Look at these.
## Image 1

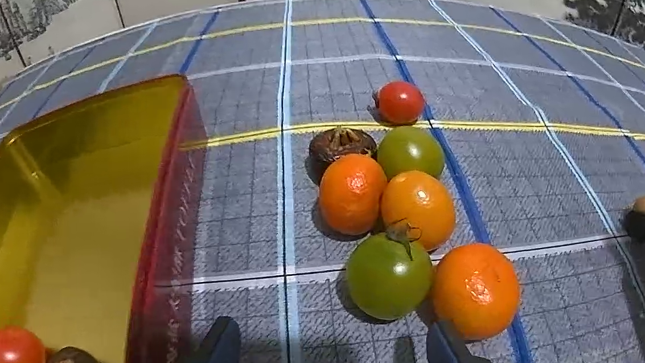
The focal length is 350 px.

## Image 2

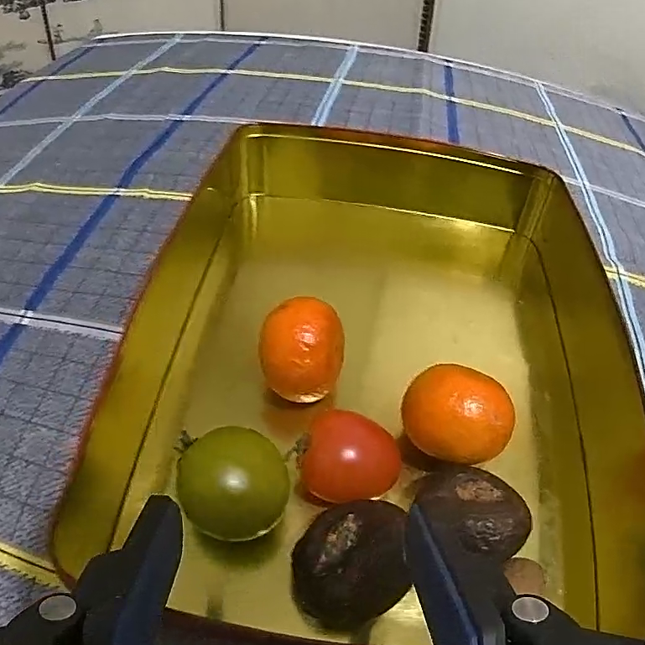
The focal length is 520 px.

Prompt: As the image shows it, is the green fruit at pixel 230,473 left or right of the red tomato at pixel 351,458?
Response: left

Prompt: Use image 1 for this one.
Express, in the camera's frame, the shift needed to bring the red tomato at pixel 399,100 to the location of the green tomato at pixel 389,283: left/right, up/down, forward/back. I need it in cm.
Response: 2.2 to the left, 10.4 down and 8.4 back

